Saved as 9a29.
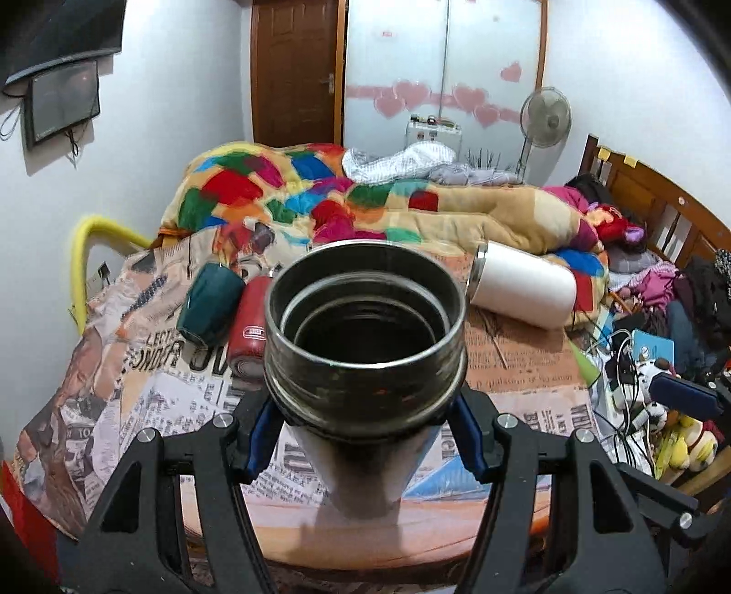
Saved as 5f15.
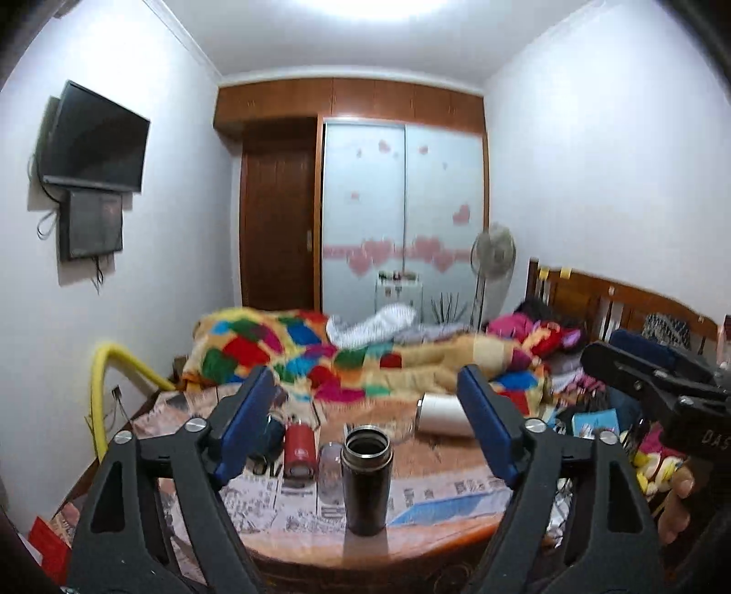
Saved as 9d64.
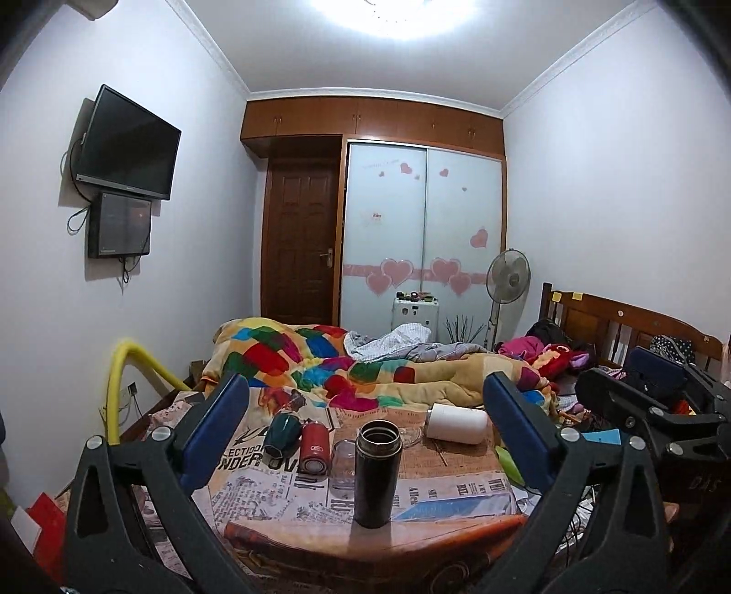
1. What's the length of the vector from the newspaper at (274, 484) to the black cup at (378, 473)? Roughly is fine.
253 millimeters.
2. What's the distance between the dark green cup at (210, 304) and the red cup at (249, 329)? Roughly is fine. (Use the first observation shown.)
73 millimeters.
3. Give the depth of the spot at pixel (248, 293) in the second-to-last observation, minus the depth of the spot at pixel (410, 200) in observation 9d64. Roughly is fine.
609 millimeters.
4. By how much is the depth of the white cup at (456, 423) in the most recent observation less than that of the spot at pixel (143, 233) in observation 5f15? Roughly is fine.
714 millimeters.
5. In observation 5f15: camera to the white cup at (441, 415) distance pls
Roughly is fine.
525 millimeters.
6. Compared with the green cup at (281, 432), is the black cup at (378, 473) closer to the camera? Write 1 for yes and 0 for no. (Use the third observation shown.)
1
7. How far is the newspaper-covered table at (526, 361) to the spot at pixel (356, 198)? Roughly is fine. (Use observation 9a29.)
632 millimeters.
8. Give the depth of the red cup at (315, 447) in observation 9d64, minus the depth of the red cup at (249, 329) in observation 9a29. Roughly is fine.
228 millimeters.
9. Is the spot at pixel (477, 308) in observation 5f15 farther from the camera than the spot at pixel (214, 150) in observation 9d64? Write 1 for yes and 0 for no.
1
